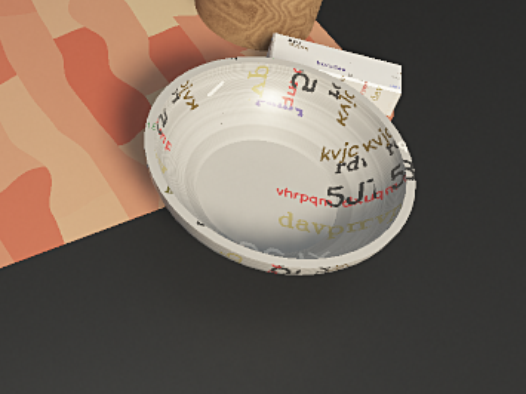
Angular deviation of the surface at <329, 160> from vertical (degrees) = 53
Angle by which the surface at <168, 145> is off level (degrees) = 50
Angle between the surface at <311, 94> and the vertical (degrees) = 30
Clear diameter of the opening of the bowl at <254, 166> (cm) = 8.1
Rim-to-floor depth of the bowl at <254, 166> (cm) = 2.1
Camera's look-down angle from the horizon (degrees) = 48
